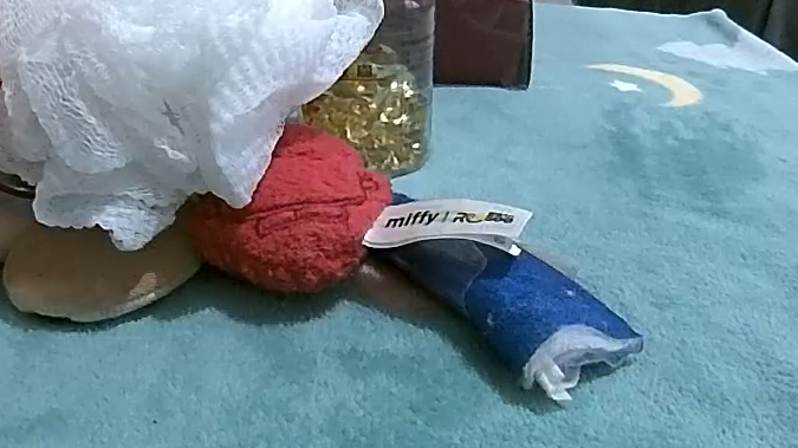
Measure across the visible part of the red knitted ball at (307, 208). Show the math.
True size ≈ 3.9 cm
Edges: (228, 273), (363, 164)
Apparent size = sqrt((363 - 228)^2 + (273 - 164)^2) = 174 px
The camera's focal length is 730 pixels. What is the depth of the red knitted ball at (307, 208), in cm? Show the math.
Distance = focal length * true size / apparent size = 730 * 3.9 / 174 = 16.4 cm
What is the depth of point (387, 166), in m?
0.224
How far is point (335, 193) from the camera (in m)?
0.157
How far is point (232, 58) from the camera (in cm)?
13.0
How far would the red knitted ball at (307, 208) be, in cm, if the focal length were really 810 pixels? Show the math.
Distance = focal length * true size / apparent size = 810 * 3.9 / 174 = 18.2 cm
